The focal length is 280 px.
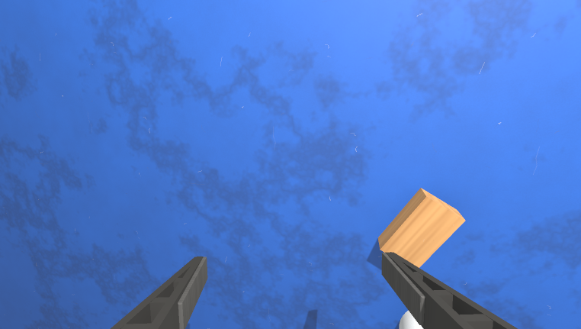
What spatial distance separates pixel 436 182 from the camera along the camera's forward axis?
221 mm

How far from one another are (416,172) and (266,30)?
0.526ft

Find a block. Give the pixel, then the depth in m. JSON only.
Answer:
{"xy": [420, 228], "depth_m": 0.216}

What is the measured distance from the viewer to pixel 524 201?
212 mm

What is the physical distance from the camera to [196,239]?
0.285 meters

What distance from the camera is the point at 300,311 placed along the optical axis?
284 millimetres

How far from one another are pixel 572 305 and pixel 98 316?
49.2 centimetres

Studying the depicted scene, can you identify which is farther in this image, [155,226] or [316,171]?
[155,226]

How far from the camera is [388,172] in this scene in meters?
0.226

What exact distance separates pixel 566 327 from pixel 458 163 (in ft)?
0.532

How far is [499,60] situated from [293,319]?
0.283 meters

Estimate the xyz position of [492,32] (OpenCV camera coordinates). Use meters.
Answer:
(0.132, -0.086, 0.186)

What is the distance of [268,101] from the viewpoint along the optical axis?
22.9 cm

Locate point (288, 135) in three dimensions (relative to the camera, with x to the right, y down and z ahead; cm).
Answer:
(-0.2, -2.4, 23.4)

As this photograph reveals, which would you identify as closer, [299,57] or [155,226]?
[299,57]

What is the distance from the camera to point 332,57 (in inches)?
8.24

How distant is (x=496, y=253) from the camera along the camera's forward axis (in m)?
0.228
